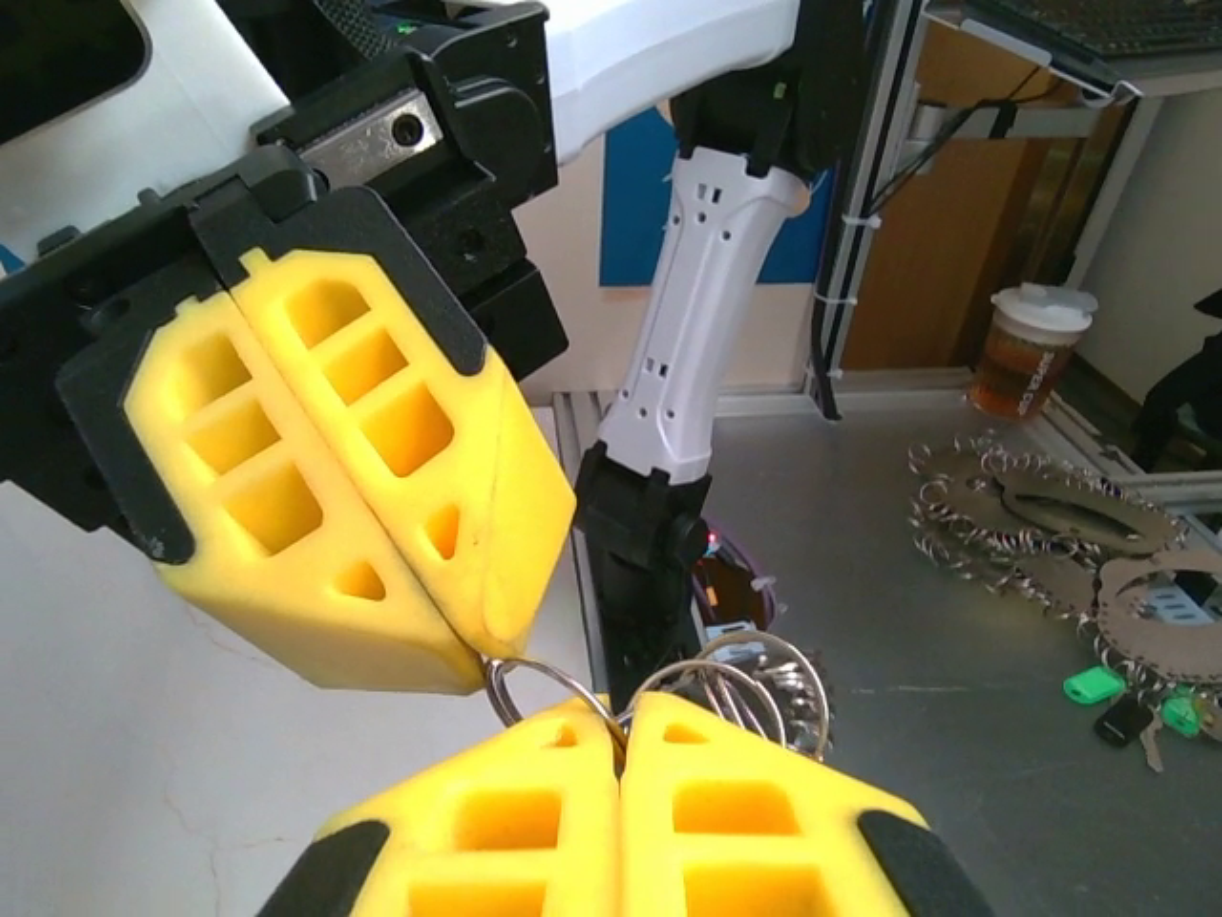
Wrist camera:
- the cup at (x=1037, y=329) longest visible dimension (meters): 0.142
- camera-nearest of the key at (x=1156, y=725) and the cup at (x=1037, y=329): key
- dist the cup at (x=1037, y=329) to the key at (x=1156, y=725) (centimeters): 40.1
